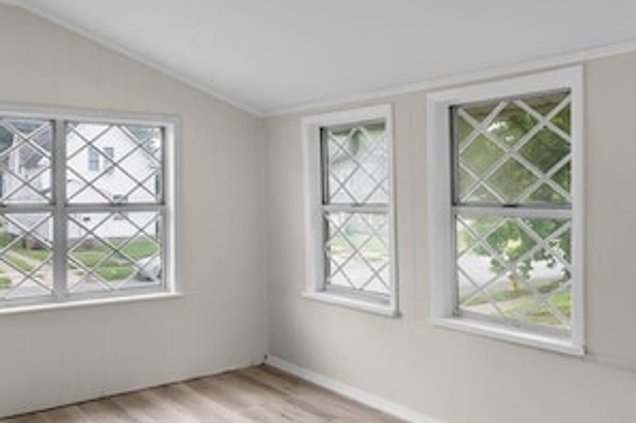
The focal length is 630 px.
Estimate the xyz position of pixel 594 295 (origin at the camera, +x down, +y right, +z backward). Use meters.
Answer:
(0.37, 1.23, -2.90)

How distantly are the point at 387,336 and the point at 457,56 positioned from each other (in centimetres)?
173

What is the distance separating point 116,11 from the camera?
3603mm

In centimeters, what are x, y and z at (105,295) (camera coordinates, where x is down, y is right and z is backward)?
(56, -144, -428)

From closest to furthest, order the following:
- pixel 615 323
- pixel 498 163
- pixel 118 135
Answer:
pixel 615 323 → pixel 498 163 → pixel 118 135

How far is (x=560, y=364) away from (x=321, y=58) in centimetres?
201

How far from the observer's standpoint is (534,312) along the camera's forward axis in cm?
329

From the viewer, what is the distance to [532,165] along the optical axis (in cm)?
323

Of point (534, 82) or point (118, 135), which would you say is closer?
point (534, 82)

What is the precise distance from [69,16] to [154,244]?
165 centimetres

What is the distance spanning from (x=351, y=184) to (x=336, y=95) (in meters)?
0.63

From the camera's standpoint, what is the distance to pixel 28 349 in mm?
3920

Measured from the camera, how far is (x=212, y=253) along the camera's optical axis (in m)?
4.66

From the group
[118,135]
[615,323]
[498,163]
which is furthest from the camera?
[118,135]

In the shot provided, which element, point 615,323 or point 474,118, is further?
point 474,118

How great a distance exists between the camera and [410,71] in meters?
3.50

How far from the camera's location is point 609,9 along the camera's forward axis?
2521 mm

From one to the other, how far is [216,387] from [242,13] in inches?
99.6

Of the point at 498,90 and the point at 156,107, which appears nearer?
the point at 498,90

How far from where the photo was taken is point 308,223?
178 inches

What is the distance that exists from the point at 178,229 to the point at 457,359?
2108mm

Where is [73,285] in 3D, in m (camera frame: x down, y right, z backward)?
(0.48, -1.62, -4.18)

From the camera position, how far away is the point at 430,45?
124 inches
